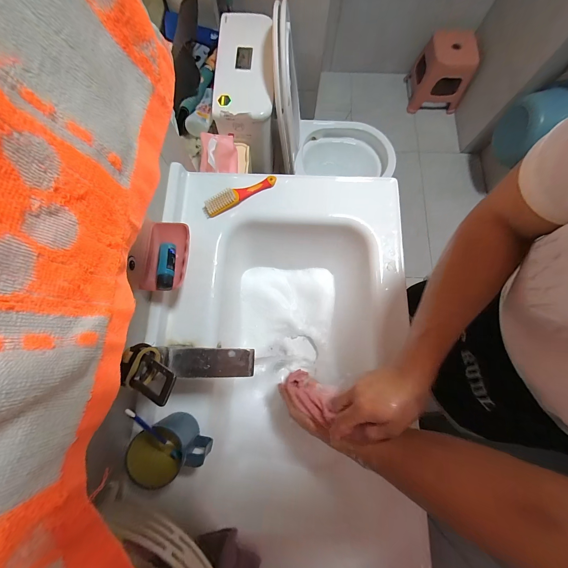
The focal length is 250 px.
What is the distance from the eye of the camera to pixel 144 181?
208 millimetres

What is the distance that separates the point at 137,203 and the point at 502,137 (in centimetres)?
176.7

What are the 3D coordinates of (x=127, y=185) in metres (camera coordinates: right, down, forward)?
(-0.118, -0.074, 0.190)

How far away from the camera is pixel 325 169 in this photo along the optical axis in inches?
51.39

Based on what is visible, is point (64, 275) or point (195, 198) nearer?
point (64, 275)

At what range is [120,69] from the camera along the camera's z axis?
7.14 inches

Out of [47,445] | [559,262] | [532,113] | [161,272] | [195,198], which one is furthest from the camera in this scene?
[532,113]

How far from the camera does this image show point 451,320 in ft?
1.14

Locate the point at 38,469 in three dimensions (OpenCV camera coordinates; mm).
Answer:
(-124, 94, 127)

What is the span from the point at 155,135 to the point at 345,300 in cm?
51.9

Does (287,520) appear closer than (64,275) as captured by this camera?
No

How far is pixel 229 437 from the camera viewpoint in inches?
20.82

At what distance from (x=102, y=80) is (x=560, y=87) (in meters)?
1.75

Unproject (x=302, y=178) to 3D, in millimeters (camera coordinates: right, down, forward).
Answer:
(43, -239, 573)

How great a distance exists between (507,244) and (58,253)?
0.44 m

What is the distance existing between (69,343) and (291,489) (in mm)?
537

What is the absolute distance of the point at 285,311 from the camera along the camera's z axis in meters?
0.65

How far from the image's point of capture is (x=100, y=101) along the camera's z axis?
0.533 feet

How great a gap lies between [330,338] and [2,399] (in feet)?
1.89

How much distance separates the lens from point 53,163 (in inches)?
5.27

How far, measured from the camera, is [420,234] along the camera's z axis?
175.7cm

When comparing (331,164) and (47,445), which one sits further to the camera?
(331,164)

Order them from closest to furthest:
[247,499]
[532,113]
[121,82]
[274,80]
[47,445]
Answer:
[47,445] → [121,82] → [247,499] → [274,80] → [532,113]
